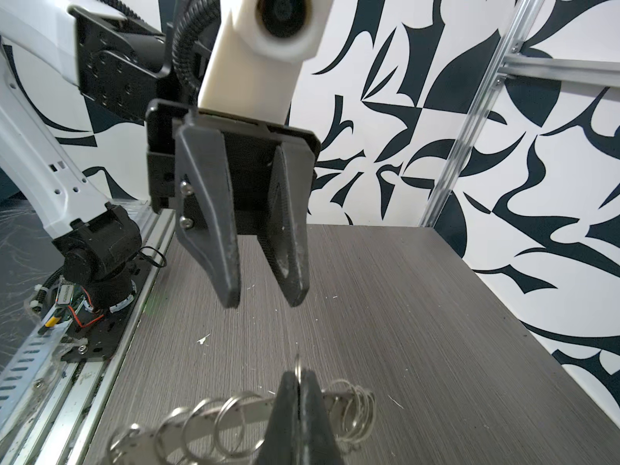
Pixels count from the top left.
How much further from the camera does the point at (534, 139) appear to be than the point at (92, 224)? Answer in cm. Answer: 24
Is the point at (439, 450) more distant from the camera than 23 cm? Yes or no? Answer: yes
Estimate the distance from the camera to the point at (345, 174). Answer in cm. Answer: 73
camera to the point at (352, 229) distance pls
Answer in cm. Answer: 72
Tell me the distance from the viewpoint to the point at (287, 161). Answer in cm. Answer: 14
